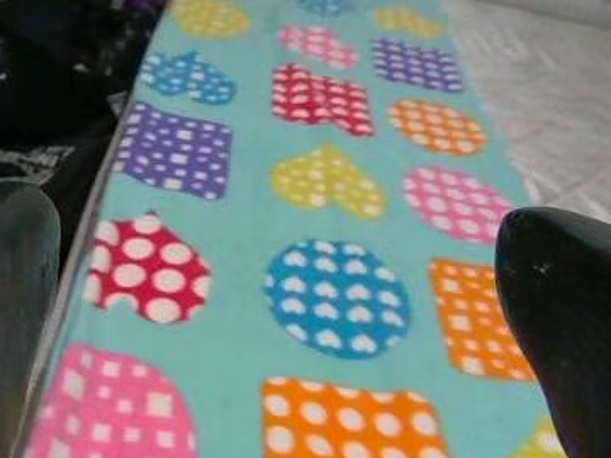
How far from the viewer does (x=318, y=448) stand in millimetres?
480

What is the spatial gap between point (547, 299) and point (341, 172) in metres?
0.663

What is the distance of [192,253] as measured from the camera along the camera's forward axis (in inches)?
23.40

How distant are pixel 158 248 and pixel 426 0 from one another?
33.78 inches

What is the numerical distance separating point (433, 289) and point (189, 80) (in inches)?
15.19

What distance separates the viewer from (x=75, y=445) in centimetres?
43.0

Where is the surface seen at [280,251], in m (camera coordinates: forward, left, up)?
(0.627, 0.023, -0.020)

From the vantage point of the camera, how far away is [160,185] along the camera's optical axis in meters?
0.651

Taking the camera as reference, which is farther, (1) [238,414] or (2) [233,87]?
(2) [233,87]

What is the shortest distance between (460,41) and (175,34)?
51.0 centimetres

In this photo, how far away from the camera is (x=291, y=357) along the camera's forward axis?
537 millimetres

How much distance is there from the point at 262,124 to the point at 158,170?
162mm

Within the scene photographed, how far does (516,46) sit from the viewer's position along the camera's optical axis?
1198 mm

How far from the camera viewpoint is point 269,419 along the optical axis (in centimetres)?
48.7

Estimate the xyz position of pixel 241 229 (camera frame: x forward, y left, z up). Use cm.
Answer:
(63.6, 6.0, 0.0)

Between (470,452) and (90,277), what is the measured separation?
310 millimetres

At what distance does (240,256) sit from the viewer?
60.7cm

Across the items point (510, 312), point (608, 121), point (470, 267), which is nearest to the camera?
point (510, 312)

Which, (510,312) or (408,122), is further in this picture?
(408,122)

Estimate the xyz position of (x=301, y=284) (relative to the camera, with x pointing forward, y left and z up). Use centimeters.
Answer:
(60.1, 0.5, -4.7)

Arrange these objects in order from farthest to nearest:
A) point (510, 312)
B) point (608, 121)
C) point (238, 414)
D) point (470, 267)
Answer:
point (608, 121) → point (470, 267) → point (238, 414) → point (510, 312)

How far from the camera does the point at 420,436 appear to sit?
1.677 feet

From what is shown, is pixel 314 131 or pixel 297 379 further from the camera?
pixel 314 131
